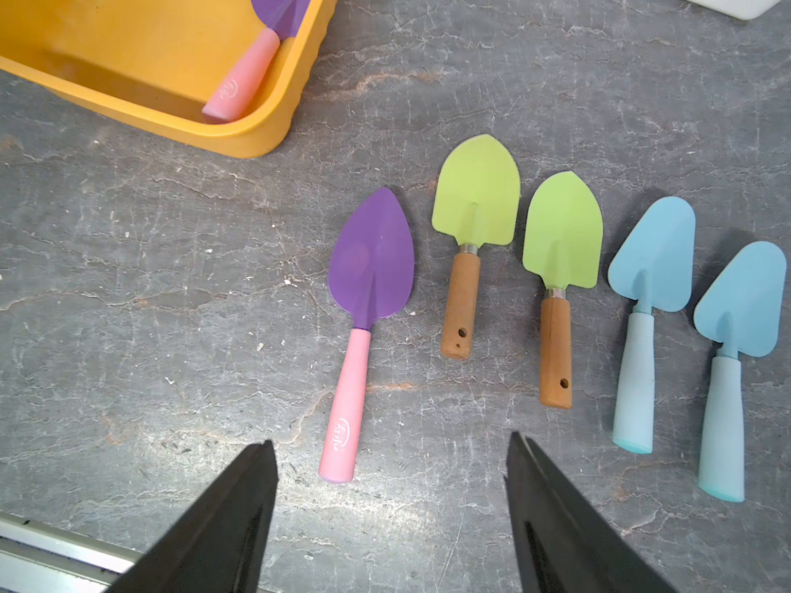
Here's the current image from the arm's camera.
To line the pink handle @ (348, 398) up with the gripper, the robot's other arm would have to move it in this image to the right.
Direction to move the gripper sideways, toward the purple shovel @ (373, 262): left.
